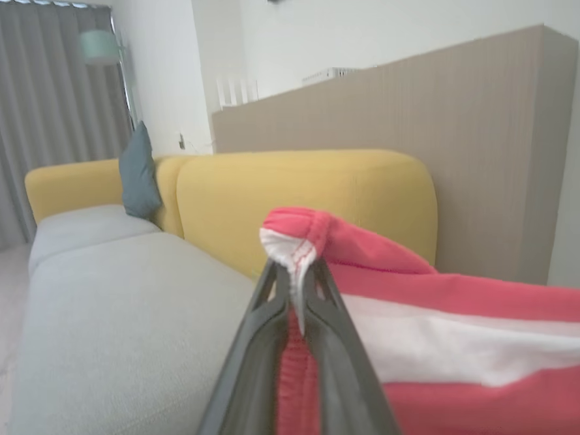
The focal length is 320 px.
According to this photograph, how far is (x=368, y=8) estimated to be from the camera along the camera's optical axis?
3.762 ft

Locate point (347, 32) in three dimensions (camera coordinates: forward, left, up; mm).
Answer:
(1244, -221, 709)

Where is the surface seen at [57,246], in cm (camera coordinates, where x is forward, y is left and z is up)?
(136.2, 100.5, -12.7)

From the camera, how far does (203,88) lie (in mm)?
1725

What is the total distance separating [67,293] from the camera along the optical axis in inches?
33.76

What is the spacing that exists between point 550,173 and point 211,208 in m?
0.983

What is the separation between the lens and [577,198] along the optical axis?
757 millimetres

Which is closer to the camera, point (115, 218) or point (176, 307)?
point (176, 307)

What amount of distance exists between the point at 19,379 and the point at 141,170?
1230mm

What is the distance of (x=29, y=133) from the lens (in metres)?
2.792

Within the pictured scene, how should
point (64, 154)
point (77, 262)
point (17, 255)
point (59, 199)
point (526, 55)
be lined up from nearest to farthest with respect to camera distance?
point (526, 55) → point (77, 262) → point (59, 199) → point (17, 255) → point (64, 154)

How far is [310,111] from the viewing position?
1.110 meters

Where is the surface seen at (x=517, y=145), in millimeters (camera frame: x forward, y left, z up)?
(631, -457, 144)

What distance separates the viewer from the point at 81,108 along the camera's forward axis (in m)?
2.996

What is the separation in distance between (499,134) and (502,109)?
5.0 centimetres

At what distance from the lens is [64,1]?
2797 mm

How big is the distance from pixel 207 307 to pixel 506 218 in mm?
683

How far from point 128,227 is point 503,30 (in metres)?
1.625

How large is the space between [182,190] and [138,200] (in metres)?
0.422

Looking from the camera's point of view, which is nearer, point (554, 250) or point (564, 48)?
point (564, 48)

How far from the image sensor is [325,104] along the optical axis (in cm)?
104.4

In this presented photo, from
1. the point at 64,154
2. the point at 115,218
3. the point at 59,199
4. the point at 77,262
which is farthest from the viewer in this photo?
the point at 64,154

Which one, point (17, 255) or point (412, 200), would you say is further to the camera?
point (17, 255)
